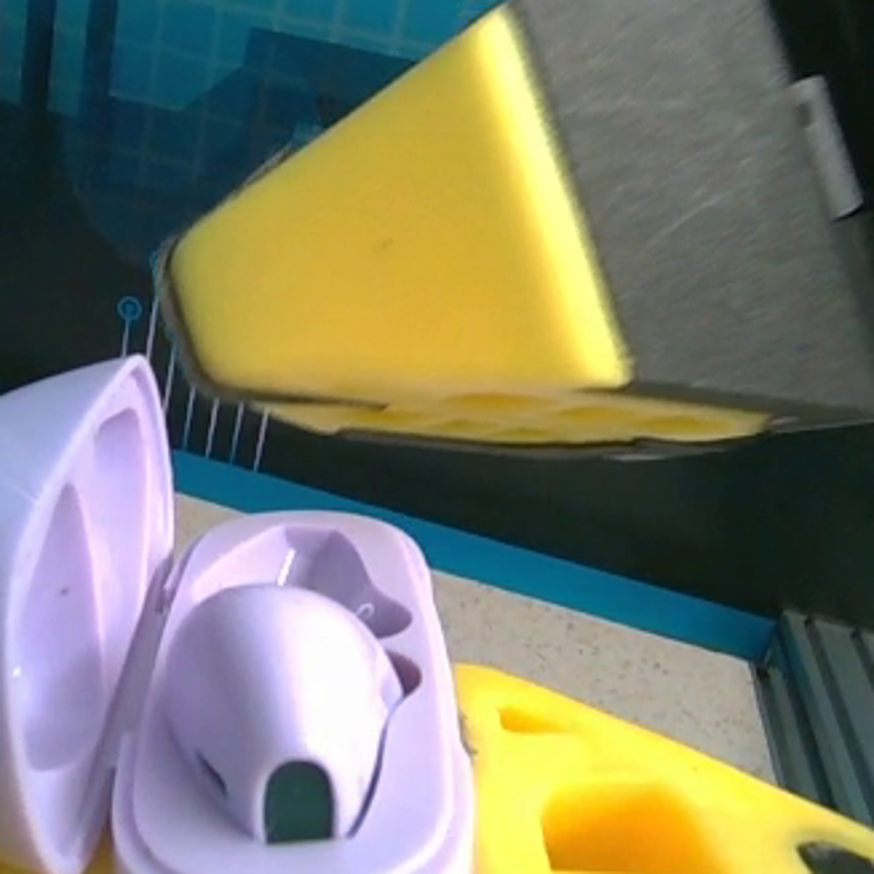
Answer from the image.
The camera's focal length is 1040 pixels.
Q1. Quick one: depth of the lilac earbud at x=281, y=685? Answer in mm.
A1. About 54 mm.

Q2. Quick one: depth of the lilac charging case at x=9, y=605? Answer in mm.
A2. About 51 mm.

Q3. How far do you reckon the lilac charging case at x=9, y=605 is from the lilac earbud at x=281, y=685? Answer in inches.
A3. Estimated: 0.6 in.

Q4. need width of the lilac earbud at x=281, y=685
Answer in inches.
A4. My estimate is 0.5 in.

